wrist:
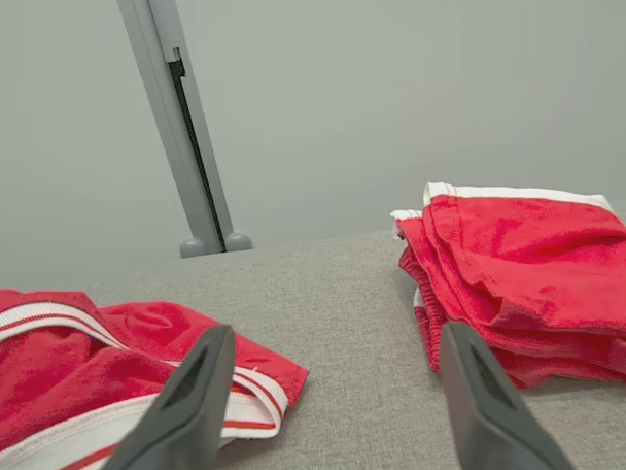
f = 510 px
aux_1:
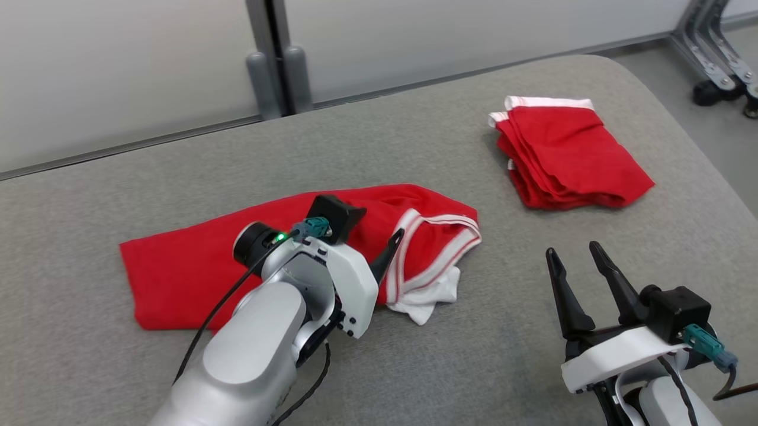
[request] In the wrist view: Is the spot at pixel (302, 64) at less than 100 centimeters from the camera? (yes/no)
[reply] Yes.
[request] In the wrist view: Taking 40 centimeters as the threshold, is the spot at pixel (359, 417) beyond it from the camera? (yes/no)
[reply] No.
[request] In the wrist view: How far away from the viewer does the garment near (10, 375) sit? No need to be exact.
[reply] About 19 centimeters.
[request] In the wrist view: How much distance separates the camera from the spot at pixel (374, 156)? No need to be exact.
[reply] About 72 centimeters.
